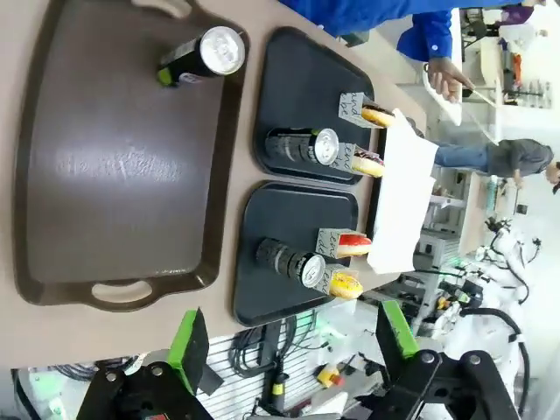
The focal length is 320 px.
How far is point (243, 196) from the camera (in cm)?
50.1
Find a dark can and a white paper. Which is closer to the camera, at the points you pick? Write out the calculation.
Dark can: at (304, 267), depth: about 45.6 cm
White paper: at (407, 183), depth: about 82.5 cm
Depths: 45.6 < 82.5
Answer: dark can
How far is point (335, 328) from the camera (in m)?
1.020
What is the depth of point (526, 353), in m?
0.726
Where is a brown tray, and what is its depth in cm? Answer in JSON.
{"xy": [123, 164], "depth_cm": 35.4}
